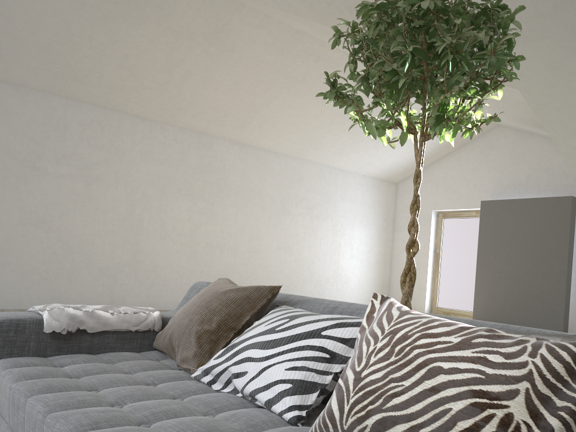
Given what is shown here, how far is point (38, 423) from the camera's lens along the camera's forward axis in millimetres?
1255

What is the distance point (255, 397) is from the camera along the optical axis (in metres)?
1.33

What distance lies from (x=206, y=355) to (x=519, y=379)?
44.3 inches

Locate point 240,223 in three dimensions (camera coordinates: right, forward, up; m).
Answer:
(-0.79, 8.71, -0.14)

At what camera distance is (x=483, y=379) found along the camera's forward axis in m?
0.83

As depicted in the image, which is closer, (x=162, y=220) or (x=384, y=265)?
(x=162, y=220)

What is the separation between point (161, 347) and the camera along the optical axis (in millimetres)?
1985

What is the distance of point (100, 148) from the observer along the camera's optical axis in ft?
24.2

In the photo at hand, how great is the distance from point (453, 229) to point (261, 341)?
933 centimetres

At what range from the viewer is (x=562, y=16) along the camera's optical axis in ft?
14.2

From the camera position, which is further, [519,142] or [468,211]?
[468,211]

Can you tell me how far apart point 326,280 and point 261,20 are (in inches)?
201

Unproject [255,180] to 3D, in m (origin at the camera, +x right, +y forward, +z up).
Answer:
(-0.55, 8.92, 0.59)

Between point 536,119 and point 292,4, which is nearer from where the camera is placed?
point 292,4

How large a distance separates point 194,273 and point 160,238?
781 mm

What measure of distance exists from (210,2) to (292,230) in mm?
4376

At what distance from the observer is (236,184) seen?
8693 millimetres

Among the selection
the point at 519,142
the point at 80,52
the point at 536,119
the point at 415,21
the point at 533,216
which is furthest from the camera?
the point at 519,142

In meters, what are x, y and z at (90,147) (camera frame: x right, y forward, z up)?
(-2.66, 7.29, 0.90)

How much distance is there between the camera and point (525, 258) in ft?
27.4

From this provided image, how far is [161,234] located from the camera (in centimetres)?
786

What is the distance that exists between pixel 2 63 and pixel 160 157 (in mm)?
2245

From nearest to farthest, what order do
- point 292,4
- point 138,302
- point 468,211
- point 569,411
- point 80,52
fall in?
point 569,411, point 292,4, point 80,52, point 138,302, point 468,211
